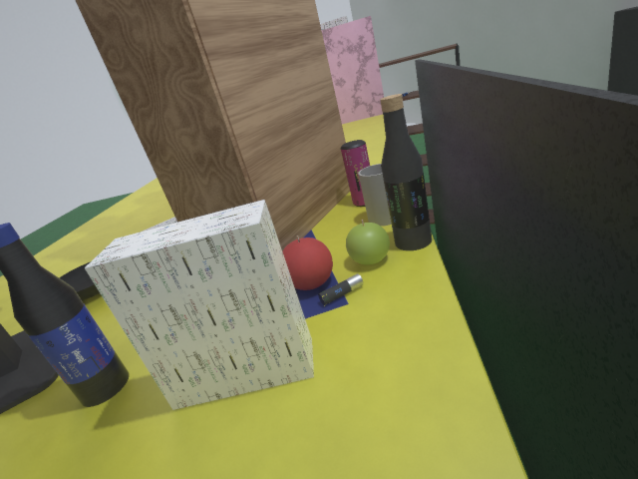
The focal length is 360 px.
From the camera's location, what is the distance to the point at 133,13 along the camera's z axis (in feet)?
1.721

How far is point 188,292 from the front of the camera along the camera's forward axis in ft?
1.119

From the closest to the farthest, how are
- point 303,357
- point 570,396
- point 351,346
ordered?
point 303,357
point 351,346
point 570,396

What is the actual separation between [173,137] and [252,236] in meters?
0.386

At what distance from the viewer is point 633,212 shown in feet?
1.182

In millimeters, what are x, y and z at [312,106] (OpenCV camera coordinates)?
(-13, -272, 743)

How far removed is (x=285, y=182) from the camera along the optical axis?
2.198ft

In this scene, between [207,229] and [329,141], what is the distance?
1.740 ft

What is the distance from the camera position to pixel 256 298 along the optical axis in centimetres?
34.8

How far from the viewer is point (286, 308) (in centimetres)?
35.5

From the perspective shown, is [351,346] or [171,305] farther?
[351,346]

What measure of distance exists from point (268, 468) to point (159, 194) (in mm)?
1297

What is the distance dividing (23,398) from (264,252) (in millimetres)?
426

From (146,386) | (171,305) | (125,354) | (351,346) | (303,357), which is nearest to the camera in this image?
(171,305)

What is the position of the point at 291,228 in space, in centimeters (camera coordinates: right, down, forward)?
(-5.2, -2.2, 68.8)

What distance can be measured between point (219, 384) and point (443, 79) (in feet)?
3.594

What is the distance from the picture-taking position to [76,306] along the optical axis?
41.5 cm

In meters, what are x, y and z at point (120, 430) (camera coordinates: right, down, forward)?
(-0.218, 0.209, 0.399)

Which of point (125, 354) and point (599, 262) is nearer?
point (599, 262)

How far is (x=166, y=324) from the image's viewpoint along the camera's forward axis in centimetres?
35.5

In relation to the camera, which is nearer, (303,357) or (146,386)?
(303,357)

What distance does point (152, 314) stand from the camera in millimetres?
349

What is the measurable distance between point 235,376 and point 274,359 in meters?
0.048
